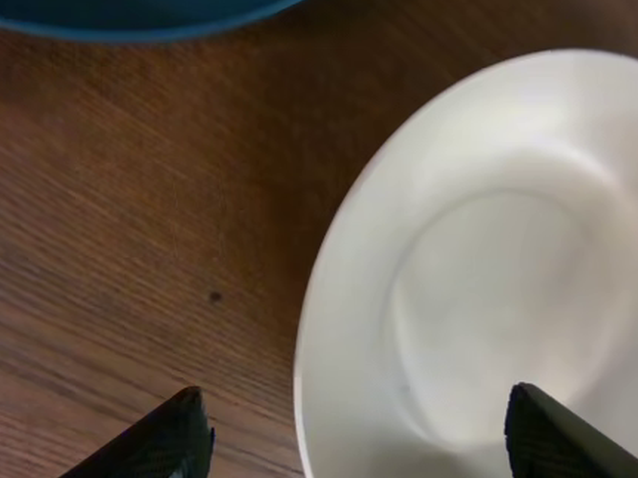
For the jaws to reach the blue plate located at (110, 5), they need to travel 8.1 centimeters left, 7.3 centimeters up and 10.1 centimeters forward.
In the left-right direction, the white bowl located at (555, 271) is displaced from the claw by 8.7 centimeters right.
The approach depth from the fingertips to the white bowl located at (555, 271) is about 11.7 centimeters.
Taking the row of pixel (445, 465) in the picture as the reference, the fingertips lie above it.
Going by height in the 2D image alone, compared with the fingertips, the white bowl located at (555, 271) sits higher.
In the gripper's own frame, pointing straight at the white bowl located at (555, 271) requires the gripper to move down.
